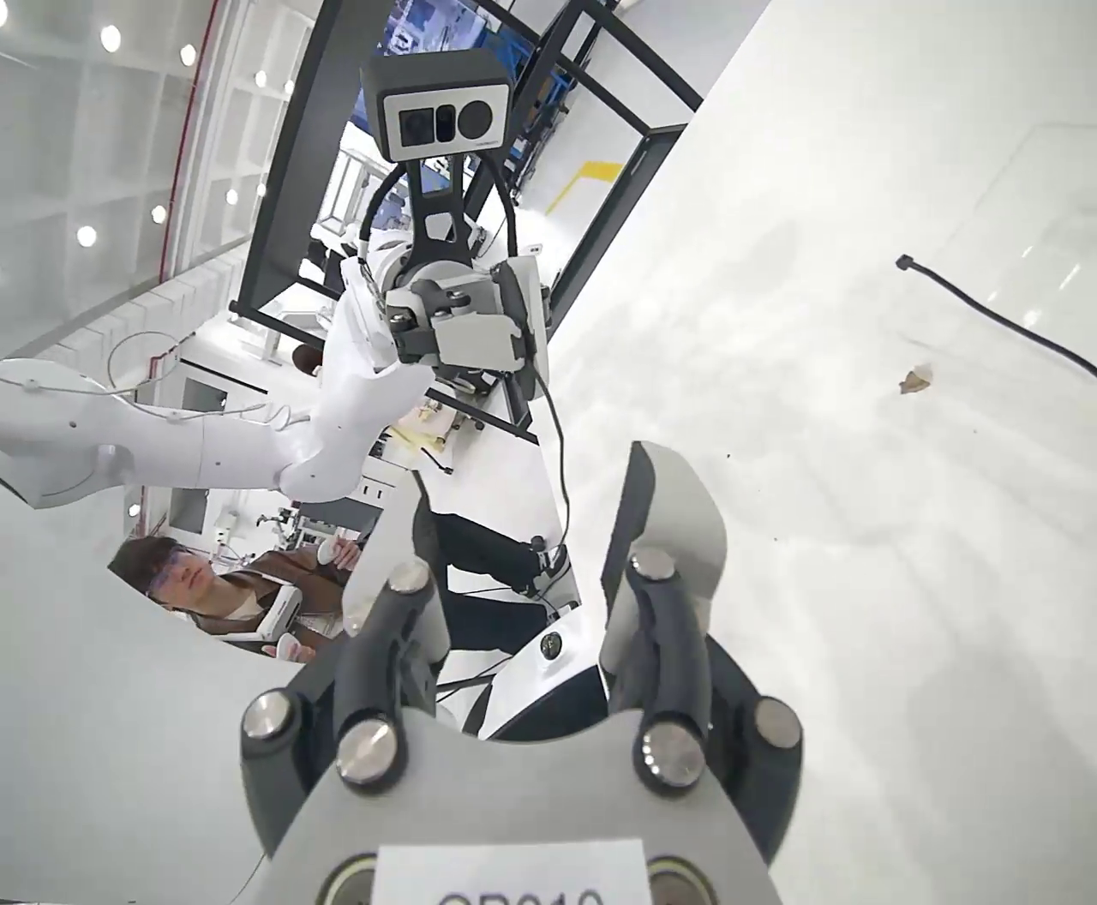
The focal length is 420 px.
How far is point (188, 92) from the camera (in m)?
2.96
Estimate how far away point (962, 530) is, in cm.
14.5
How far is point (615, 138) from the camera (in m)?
2.25
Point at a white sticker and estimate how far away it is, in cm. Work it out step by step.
Pixel: (561, 872)
Edges: (377, 872), (646, 872)
Apparent size = 646 − 377 = 269 px
True size ≈ 3.2 cm
Depth = focal length × true size ÷ apparent size = 420 × 3.2 ÷ 269 = 5.0 cm
